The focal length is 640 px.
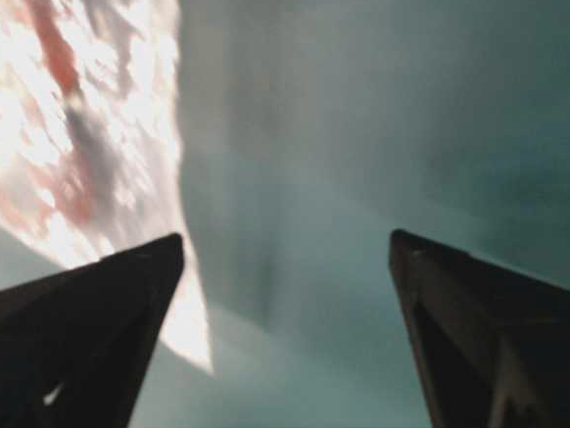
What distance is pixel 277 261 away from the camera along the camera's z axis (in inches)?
8.98

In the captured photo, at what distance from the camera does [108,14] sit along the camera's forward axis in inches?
9.06

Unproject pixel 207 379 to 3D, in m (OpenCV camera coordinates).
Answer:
(-0.034, 0.073, 0.280)

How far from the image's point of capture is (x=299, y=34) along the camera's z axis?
0.627 ft

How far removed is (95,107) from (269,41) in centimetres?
8.8

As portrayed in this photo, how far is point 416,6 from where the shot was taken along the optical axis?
16.5 cm

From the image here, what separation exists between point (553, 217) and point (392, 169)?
0.05 m

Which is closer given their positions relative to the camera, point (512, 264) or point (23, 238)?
point (512, 264)

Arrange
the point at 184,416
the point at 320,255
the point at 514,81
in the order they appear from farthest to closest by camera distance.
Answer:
the point at 184,416 → the point at 320,255 → the point at 514,81

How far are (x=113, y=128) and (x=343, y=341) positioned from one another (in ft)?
0.40

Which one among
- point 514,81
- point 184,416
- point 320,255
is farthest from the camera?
point 184,416

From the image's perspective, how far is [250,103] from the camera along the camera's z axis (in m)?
0.21

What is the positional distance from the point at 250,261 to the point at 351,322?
46mm

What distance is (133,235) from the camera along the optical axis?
0.26m

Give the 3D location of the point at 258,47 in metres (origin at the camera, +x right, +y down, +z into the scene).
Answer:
(-0.009, -0.053, 0.203)

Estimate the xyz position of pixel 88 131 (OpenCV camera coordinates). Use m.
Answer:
(-0.079, -0.033, 0.258)

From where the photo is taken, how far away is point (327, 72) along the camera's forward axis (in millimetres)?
189

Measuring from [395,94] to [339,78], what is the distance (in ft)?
0.06

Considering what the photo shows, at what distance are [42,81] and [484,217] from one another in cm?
18.4

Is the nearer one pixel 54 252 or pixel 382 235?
pixel 382 235

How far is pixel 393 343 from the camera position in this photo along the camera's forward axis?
8.06 inches

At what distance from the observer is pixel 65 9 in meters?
0.24
